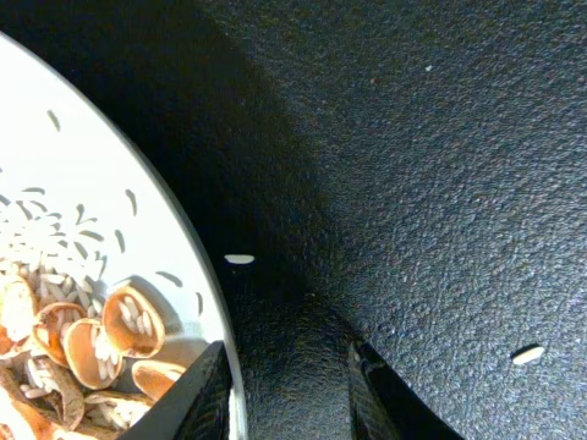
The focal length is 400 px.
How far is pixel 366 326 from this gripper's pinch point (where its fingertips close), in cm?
2.0

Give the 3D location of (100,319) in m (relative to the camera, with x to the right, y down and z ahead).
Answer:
(-0.047, 0.024, 0.096)

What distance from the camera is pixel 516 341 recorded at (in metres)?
0.091

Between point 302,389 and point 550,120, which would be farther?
point 302,389

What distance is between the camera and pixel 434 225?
0.291 feet

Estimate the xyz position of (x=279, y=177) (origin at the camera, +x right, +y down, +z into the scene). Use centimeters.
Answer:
(-0.3, -1.0, 9.2)

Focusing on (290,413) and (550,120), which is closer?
(550,120)

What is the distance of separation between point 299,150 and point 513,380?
2.90 inches

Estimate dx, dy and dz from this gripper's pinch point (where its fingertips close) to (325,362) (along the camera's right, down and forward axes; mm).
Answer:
(9, 2, 4)

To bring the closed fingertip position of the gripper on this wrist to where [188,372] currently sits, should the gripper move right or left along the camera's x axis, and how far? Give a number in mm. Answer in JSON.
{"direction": "left", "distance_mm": 19}

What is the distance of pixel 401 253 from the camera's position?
9.1cm

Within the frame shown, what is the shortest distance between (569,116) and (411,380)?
0.224 ft

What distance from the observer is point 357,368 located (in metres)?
0.084

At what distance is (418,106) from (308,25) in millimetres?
29

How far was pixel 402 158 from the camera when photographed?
8.7cm

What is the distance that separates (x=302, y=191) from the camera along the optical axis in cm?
9.2

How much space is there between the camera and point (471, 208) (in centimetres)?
8.7

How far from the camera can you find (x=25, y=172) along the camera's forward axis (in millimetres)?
92

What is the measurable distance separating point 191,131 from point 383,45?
4.7 centimetres

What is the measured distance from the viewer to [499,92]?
0.267ft

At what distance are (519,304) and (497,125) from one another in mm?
40

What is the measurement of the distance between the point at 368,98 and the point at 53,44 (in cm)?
7.7

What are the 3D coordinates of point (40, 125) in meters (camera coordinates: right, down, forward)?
(-0.057, -0.021, 0.089)
